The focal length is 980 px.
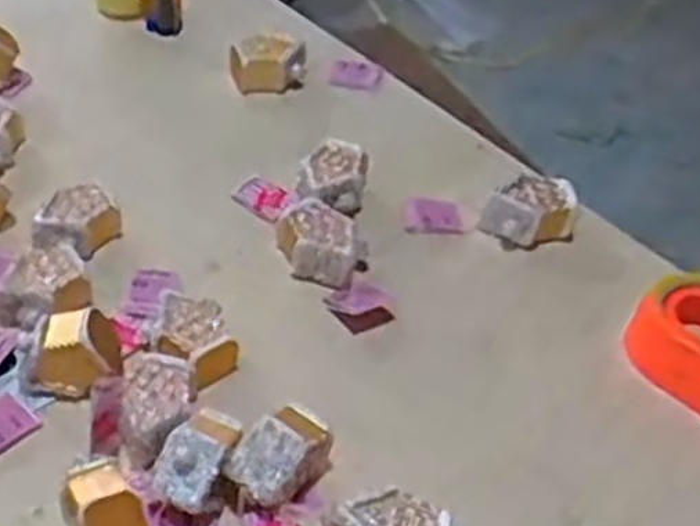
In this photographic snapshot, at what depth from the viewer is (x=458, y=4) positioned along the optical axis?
9.422 feet

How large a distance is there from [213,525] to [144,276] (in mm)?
266

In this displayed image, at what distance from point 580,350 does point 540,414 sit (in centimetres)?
8.8

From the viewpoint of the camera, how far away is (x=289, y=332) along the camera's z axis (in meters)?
0.86

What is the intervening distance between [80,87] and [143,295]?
1.116ft

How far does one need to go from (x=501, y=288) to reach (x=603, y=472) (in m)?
0.20

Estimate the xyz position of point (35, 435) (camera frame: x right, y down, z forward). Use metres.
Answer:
(-0.254, 0.139, 0.756)

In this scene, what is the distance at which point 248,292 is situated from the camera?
89.9 cm

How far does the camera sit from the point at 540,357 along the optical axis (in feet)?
2.91

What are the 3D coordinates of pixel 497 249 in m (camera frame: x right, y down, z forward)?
(0.139, -0.012, 0.991)

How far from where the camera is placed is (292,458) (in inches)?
28.05

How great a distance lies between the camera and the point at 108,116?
1074 mm

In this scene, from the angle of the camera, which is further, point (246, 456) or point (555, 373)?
point (555, 373)

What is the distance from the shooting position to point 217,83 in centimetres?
114.2

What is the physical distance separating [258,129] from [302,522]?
0.52 metres

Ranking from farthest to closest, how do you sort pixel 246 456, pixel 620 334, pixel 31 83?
pixel 31 83 → pixel 620 334 → pixel 246 456

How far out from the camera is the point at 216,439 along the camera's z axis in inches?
28.43

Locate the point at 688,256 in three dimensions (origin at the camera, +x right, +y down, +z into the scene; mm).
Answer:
(717, -9, 2263)

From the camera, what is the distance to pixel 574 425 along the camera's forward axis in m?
0.84

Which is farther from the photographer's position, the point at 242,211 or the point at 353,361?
the point at 242,211

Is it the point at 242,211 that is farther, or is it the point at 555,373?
the point at 242,211

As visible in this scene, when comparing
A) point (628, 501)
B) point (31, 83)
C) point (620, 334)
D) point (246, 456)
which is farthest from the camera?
point (31, 83)

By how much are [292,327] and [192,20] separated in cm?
48.1
